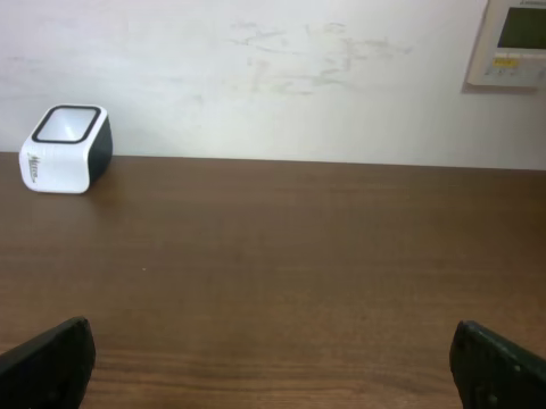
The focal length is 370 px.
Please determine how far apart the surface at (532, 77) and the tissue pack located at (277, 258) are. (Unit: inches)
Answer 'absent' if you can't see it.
absent
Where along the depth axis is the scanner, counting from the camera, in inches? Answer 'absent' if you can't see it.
Estimated at 18.7 inches.
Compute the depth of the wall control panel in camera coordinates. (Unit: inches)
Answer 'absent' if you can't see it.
Looks like 21.9 inches.
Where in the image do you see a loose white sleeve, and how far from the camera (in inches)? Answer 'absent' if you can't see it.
absent
